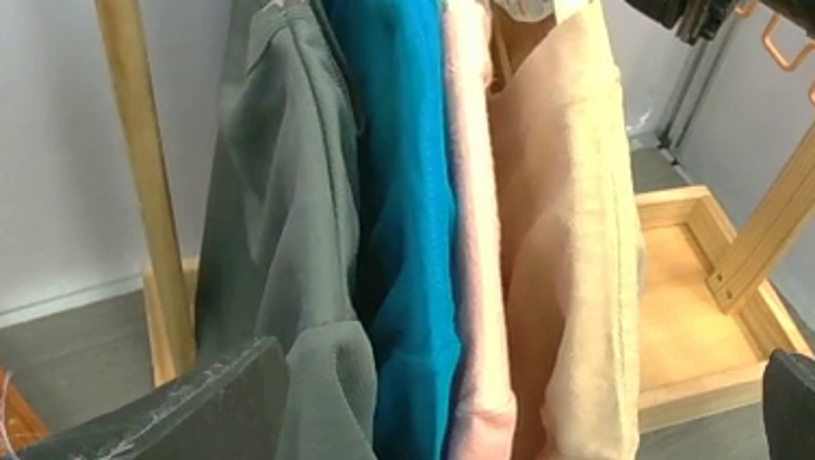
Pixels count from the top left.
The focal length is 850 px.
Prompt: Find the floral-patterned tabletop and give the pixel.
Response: Floral-patterned tabletop not found

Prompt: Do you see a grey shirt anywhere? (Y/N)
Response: Y

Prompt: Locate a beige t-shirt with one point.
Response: (568, 285)

